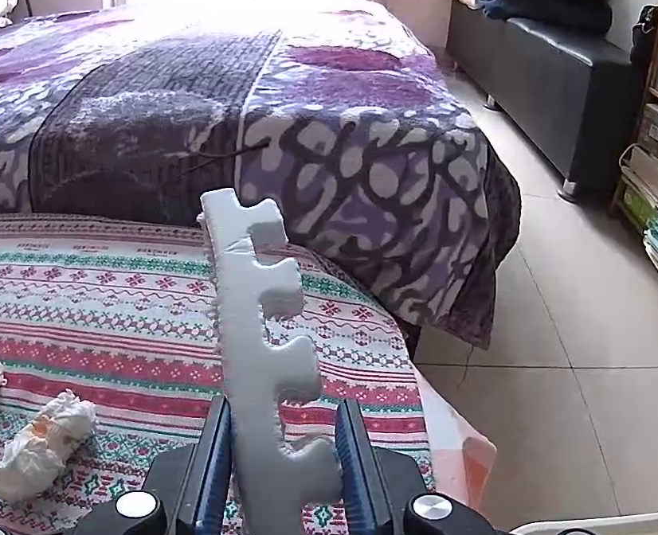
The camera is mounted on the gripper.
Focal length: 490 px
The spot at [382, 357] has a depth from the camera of 15 inches.
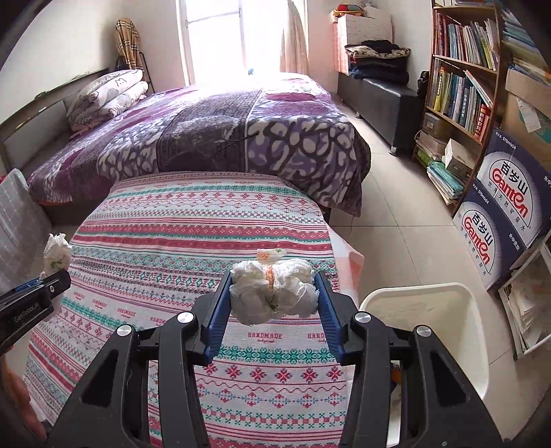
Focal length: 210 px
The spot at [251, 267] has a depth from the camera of 4 inches.
